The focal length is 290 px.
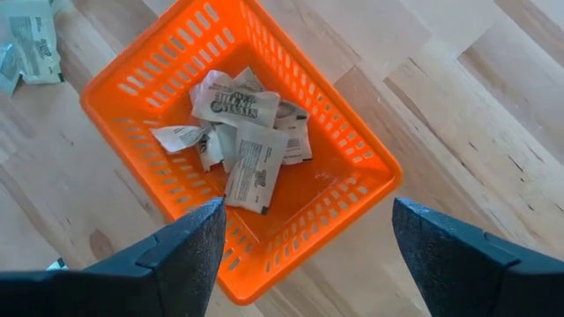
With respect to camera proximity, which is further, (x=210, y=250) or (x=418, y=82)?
(x=418, y=82)

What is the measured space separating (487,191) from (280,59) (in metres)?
0.164

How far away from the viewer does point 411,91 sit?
0.655 ft

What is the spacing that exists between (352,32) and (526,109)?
0.129 metres

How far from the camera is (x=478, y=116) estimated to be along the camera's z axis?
195mm

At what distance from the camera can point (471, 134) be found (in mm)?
195

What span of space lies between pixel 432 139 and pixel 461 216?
0.184ft

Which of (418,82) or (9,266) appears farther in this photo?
(9,266)

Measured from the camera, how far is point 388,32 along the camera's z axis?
7.95 inches

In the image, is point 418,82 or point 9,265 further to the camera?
point 9,265

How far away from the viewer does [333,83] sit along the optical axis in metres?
0.206

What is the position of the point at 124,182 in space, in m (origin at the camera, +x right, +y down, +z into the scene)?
(-0.126, 0.018, 0.222)

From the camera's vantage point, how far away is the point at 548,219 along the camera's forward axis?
0.621 ft

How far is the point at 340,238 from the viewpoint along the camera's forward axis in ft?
0.668

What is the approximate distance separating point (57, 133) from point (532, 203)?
1.166ft

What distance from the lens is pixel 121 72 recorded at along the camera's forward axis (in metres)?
0.167

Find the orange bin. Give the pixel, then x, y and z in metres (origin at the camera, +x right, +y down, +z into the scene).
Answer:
(370, 167), at (0.049, 0.005, 0.169)

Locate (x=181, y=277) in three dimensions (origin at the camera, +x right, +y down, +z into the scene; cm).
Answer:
(-2.6, 2.9, 7.0)
